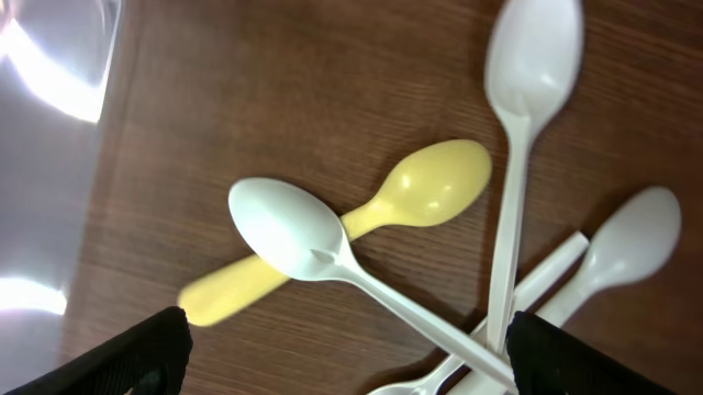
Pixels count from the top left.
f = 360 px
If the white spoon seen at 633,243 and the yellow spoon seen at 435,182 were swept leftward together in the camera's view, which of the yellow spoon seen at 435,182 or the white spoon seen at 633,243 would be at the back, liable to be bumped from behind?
the white spoon
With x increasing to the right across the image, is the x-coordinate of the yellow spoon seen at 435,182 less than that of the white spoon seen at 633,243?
yes
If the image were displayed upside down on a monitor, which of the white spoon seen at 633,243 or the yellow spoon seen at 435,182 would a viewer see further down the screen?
the yellow spoon
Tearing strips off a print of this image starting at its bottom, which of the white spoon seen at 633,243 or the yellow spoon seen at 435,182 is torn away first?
the white spoon
